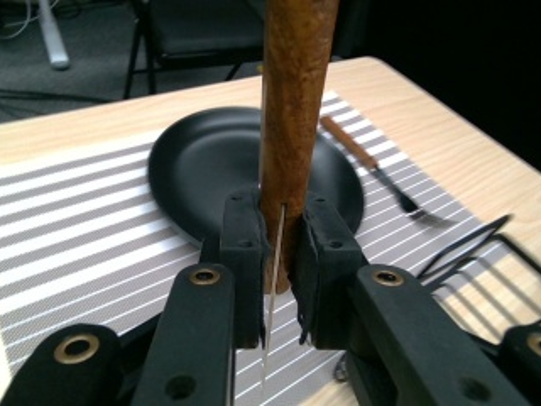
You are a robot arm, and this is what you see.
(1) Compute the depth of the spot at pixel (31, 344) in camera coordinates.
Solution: 23.5cm
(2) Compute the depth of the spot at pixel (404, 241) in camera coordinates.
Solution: 37.5cm
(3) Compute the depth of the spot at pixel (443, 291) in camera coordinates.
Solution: 34.4cm
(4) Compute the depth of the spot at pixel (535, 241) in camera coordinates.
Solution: 41.6cm
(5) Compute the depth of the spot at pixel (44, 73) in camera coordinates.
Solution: 145.7cm
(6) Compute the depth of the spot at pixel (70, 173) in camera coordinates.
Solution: 33.8cm
